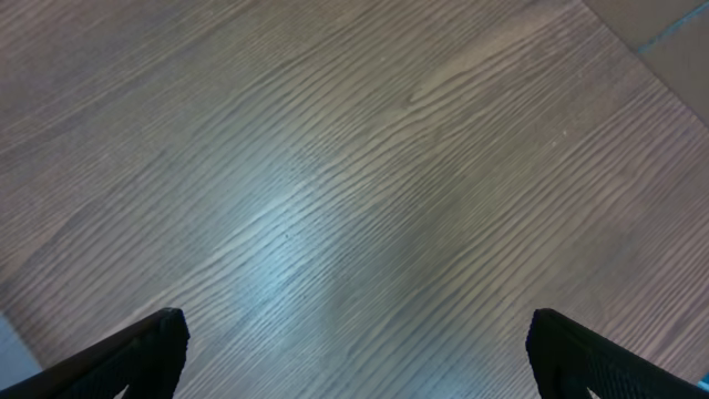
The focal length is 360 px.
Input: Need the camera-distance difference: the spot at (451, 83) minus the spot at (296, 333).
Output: 5.5 cm.
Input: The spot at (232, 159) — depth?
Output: 38.9 cm.
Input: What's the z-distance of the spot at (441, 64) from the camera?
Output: 42.0 cm.
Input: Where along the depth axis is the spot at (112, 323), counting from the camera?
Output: 35.5 cm.
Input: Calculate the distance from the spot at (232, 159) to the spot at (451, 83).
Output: 26.3 cm.
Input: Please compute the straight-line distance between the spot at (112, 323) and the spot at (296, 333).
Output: 18.3 cm.
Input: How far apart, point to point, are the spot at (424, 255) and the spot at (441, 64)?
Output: 22.2 cm.
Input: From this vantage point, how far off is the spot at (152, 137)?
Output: 38.8 cm.
